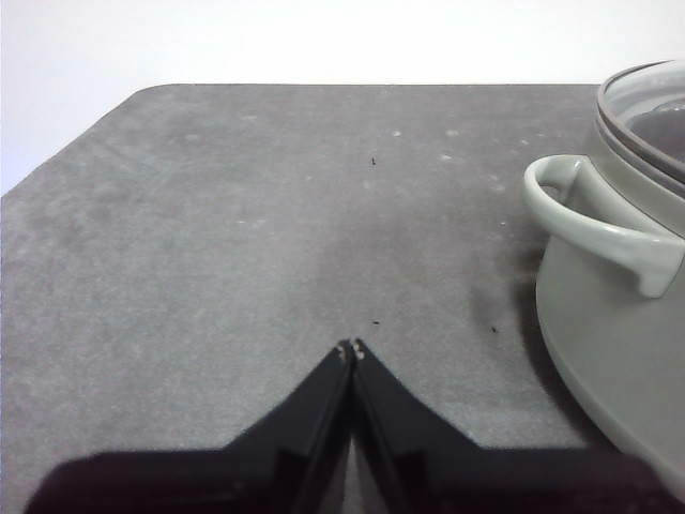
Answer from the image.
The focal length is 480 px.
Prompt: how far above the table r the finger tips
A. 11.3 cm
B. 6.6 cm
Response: A. 11.3 cm

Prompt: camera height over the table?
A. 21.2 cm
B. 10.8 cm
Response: A. 21.2 cm

